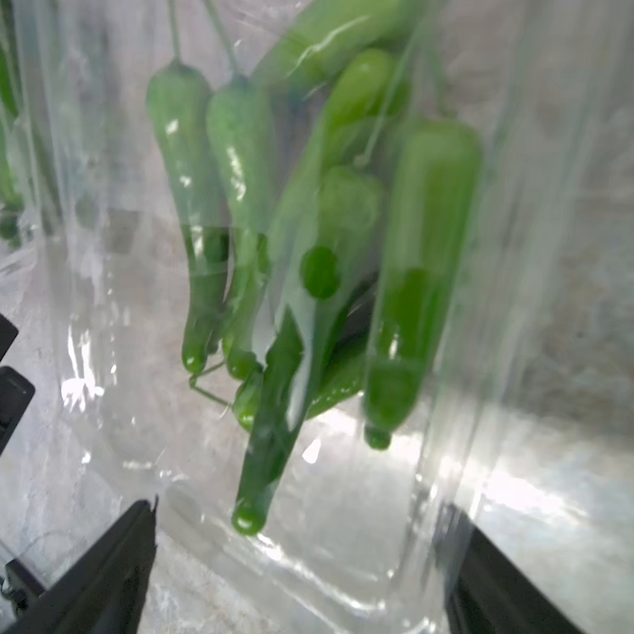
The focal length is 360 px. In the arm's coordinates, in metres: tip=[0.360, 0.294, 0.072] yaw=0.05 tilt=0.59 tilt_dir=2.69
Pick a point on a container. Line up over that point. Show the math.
Container: pixel (338, 566)
Where the gripper would land: (379, 424)
Gap right in the image ≈ -0.018 m
Gap up in the image ≈ -0.074 m
Image right, in the arm's axes = (cos(yaw), sin(yaw)) = (cos(0.05), sin(0.05)) = (0.999, 0.050)
Image up, in the arm's axes = (-sin(yaw), cos(yaw)) = (-0.050, 0.999)
Move = gap right × image right + gap up × image up = -0.018 × (0.999, 0.050) + (-0.074) × (-0.050, 0.999) = (-0.014, -0.075) m
New position = tip + move = (0.360, 0.294) + (-0.014, -0.075) = (0.346, 0.219) m
Distance to move = √((-0.014)² + (-0.075)²) = 0.076 m
Lined up to begin with (within 0.02 m)? 0.076 ≥ 0.02, so no
